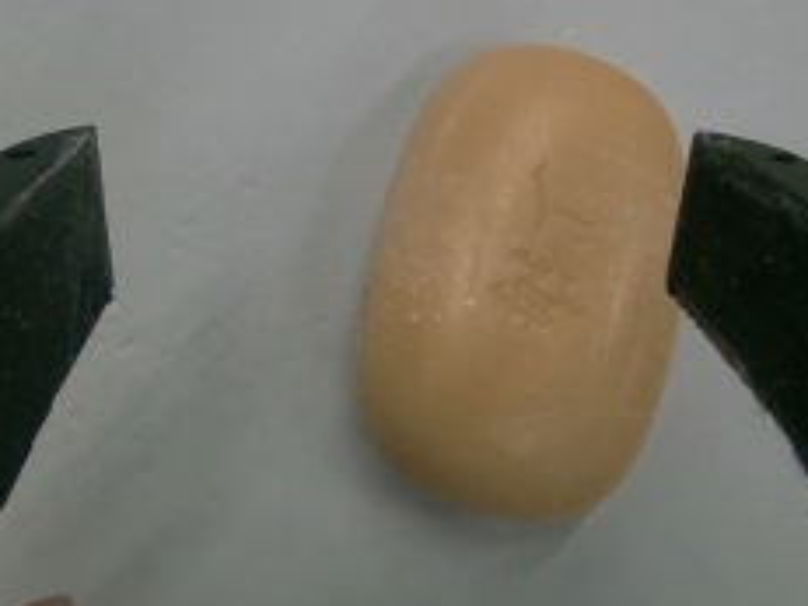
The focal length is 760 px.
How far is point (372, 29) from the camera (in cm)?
17.8
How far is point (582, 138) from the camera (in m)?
0.14
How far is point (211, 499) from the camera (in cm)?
14.7
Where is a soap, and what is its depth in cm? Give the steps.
Pixel: (522, 281)
Endpoints: (474, 510), (581, 53)
Span in the image = sqrt((581 - 474)**2 + (510 - 53)**2) = 469 px
Physical span ~ 9.0 cm
Depth = focal length * physical span / span in the image = 760 * 9.0 / 469 = 14.6 cm
